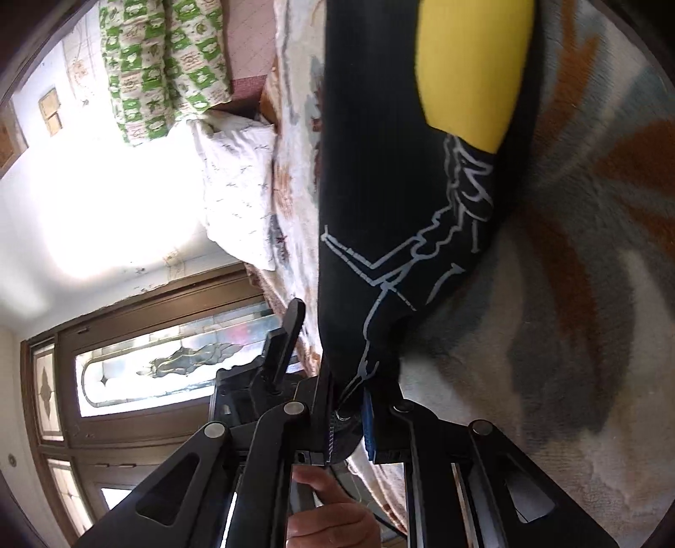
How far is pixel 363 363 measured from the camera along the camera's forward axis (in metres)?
0.10

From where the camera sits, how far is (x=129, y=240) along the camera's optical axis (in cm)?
85.4

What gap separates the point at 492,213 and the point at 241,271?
1.27 m

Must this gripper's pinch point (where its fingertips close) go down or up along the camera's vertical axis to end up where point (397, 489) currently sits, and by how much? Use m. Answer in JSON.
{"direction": "down", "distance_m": 0.147}

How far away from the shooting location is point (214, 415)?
0.14 meters

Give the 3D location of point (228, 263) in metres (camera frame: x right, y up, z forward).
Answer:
(-0.576, 0.133, 1.201)

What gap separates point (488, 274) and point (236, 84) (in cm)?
52.1

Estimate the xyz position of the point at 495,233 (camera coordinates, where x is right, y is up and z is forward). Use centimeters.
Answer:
(4.6, 1.7, 6.9)

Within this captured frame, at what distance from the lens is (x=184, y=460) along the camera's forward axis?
0.05 m

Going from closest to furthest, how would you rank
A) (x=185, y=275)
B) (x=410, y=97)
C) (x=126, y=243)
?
(x=410, y=97) < (x=126, y=243) < (x=185, y=275)

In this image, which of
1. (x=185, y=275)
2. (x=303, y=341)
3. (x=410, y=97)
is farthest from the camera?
(x=185, y=275)

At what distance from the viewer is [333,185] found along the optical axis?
0.08 meters

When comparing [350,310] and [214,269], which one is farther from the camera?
[214,269]

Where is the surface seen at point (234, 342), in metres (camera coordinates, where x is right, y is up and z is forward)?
(-0.490, -0.237, 1.072)

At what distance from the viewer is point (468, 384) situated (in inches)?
3.66

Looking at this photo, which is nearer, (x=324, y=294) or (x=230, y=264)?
(x=324, y=294)

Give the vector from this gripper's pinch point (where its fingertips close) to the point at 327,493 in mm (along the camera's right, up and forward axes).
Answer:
(-13, -109, 14)

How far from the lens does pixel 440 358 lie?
11.0cm

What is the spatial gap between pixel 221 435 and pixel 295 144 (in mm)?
316

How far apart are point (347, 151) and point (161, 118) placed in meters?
0.43

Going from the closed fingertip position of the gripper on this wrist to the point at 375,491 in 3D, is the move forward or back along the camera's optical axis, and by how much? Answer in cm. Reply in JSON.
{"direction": "forward", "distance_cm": 10.5}

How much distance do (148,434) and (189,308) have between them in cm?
66.5

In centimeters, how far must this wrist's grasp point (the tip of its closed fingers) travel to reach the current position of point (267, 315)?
108.7

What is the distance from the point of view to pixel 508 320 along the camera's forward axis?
0.07m

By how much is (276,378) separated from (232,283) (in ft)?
3.76

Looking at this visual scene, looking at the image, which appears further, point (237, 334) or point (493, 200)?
point (237, 334)

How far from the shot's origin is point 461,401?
9.8 centimetres
